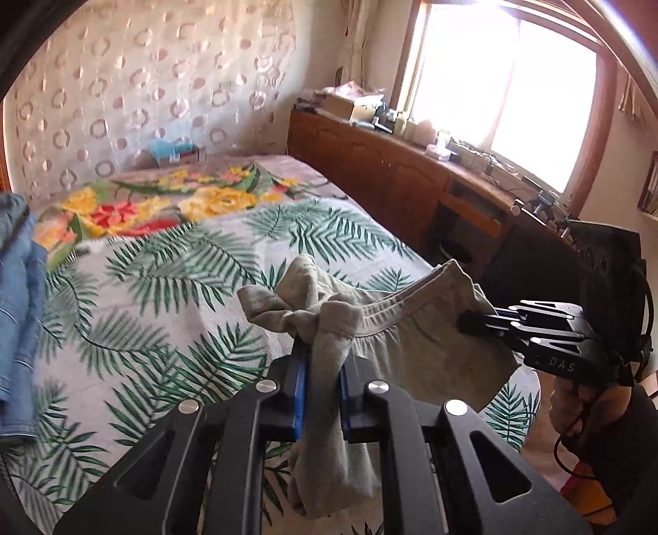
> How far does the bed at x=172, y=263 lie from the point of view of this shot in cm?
26.0
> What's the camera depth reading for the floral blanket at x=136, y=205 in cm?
79.5
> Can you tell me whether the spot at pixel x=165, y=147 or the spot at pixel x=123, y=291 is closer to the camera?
spot at pixel x=123, y=291
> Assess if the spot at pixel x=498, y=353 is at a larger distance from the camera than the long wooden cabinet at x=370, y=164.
No.
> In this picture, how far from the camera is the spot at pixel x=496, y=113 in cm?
104.7
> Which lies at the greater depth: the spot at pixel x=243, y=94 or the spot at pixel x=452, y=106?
spot at pixel x=243, y=94
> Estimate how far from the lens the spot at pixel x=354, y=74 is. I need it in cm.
151.7
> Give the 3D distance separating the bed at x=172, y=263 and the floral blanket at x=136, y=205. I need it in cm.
83.5
